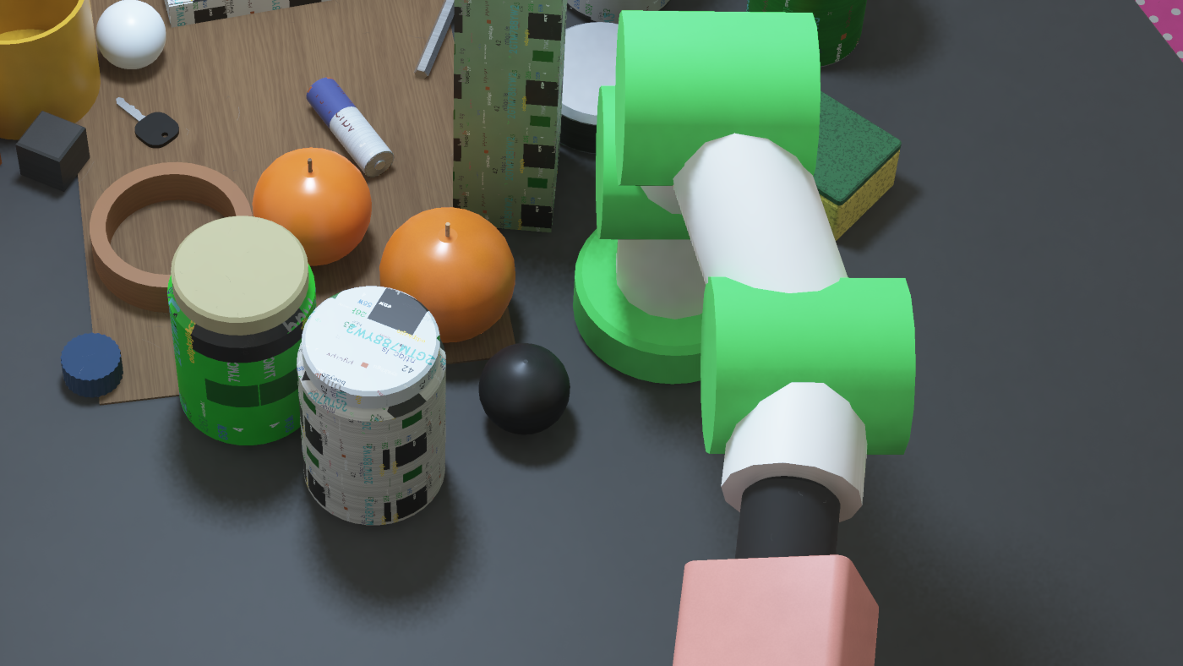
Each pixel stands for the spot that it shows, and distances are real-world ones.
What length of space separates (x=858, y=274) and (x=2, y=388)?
1.655ft

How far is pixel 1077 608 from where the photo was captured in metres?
1.595

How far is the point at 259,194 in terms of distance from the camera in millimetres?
1682

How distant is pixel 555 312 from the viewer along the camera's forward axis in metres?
1.703

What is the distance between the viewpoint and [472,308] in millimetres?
1639

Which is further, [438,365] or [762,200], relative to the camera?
[438,365]

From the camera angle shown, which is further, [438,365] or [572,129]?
[572,129]

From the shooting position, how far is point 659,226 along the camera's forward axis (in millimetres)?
1578

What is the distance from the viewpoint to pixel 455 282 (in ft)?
5.352

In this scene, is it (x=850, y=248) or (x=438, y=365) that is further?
(x=850, y=248)

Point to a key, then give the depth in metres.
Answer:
(151, 126), 1.770 metres

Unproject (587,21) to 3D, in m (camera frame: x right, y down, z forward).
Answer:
(-0.002, -0.198, 1.845)

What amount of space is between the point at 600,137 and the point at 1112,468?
35.0 cm

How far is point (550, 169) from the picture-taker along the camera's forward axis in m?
1.690

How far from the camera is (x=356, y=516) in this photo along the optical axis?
5.235 ft

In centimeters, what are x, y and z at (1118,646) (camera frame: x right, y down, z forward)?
(28.7, 17.0, 158.1)

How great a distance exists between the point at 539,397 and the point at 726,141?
0.285 metres

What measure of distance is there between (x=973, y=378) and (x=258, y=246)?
0.425 meters

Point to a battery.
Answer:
[350,127]
